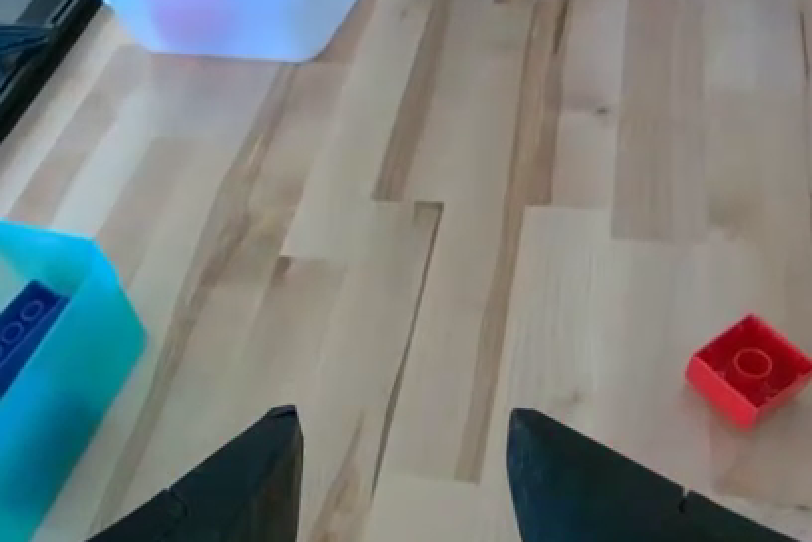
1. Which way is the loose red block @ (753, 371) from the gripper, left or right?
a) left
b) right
b) right
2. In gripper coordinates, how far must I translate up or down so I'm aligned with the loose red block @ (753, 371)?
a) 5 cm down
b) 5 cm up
a) 5 cm down
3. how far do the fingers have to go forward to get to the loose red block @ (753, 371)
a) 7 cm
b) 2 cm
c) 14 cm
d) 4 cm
c) 14 cm
